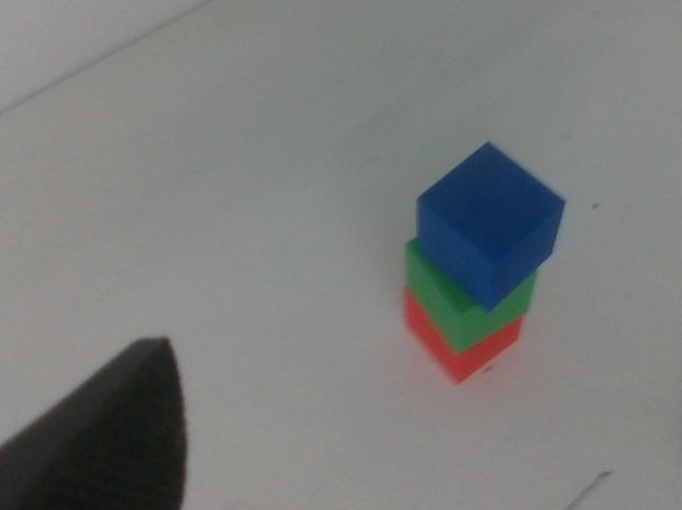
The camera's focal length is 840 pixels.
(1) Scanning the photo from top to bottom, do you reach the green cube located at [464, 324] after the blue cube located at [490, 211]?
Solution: yes
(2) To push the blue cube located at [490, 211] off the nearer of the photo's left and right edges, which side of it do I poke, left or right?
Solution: left
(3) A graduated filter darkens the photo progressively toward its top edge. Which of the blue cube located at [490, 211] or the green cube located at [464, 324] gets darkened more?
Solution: the blue cube
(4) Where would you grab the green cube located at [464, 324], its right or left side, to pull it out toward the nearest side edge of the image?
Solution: right
